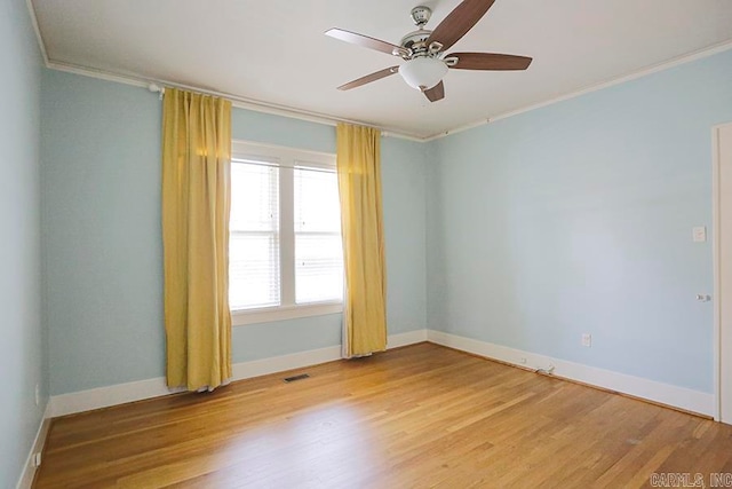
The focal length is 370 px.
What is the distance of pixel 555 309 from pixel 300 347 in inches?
108

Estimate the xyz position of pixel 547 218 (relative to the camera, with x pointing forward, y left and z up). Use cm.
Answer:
(393, -191, 28)

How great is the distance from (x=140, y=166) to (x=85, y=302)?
1.22 meters

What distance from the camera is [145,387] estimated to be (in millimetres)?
3266

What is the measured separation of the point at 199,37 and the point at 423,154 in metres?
3.32

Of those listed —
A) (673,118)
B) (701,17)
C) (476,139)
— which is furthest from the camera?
(476,139)

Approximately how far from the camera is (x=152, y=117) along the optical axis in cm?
333

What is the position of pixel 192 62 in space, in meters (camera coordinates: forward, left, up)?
(2.98, 1.39, 1.46)

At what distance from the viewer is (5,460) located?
1639 mm

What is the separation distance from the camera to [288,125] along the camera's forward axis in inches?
161

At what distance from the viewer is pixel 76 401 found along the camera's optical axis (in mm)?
2984

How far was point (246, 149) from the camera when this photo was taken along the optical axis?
3.81 meters

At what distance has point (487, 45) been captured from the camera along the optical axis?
8.98ft

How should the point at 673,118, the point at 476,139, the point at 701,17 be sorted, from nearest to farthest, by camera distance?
the point at 701,17 → the point at 673,118 → the point at 476,139

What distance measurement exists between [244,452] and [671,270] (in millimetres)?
3537

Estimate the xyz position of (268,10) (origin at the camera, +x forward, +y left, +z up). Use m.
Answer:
(2.33, 0.61, 1.46)

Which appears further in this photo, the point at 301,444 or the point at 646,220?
the point at 646,220

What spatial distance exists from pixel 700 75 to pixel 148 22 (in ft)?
13.4

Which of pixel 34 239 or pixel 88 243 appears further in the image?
pixel 88 243

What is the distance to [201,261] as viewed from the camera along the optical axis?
3.43 meters

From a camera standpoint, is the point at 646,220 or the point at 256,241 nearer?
the point at 646,220

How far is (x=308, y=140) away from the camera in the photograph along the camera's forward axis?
4.24 metres

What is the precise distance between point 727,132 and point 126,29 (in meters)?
4.37
